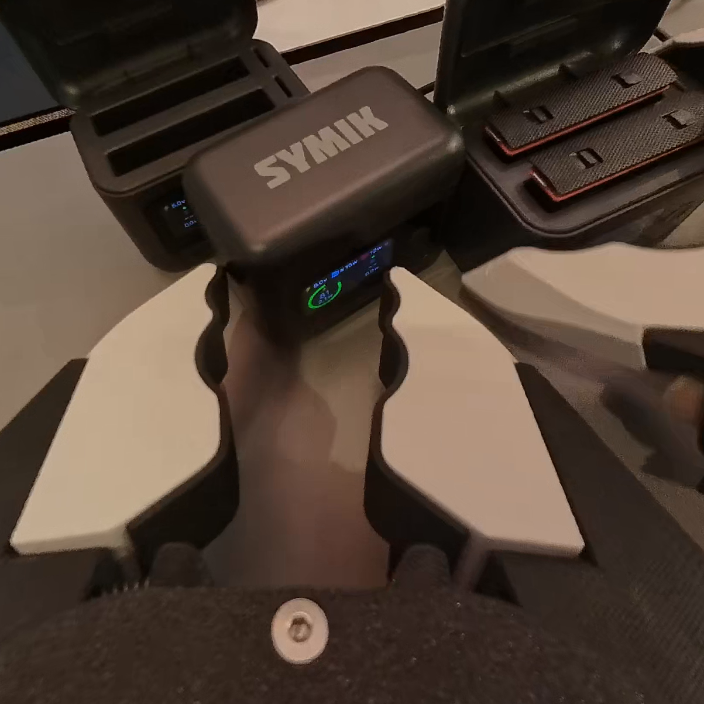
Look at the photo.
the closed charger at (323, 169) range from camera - 0.12 metres.
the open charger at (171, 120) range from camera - 0.14 metres.
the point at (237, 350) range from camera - 0.17 metres.
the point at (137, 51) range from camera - 0.15 metres.
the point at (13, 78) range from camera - 0.22 metres.
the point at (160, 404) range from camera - 0.08 metres.
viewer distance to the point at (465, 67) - 0.13 metres.
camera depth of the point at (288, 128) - 0.13 metres.
